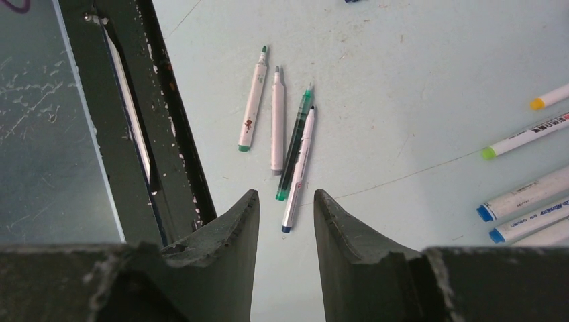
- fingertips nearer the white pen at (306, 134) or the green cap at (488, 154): the white pen
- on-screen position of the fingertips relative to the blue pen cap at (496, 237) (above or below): above
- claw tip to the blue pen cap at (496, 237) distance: 20.4 cm
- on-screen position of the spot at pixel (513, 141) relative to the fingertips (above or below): above
